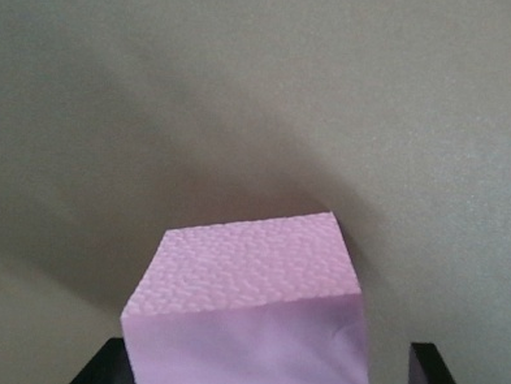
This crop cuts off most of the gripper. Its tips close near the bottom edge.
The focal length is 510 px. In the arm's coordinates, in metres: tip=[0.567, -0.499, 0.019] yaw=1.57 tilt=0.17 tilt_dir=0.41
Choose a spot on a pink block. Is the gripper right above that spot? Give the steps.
Pink block: pixel (250, 357)
Where the gripper would land: (272, 370)
Gap right in the image ≈ -0.004 m
Gap up in the image ≈ 0.028 m
Image right, in the arm's axes = (cos(yaw), sin(yaw)) = (cos(1.57), sin(1.57)) = (0.001, 1.000)
Image up, in the arm's axes = (-sin(yaw), cos(yaw)) = (-1.000, 0.001)
Move = gap right × image right + gap up × image up = -0.004 × (0.001, 1.000) + 0.028 × (-1.000, 0.001) = (-0.028, -0.004) m
Goal = tip + move = (0.567, -0.499) + (-0.028, -0.004) = (0.539, -0.503) m
Length of the move = √((-0.028)² + (-0.004)²) = 0.028 m
Lined up (within 0.02 m)? 0.028 ≥ 0.02, so no
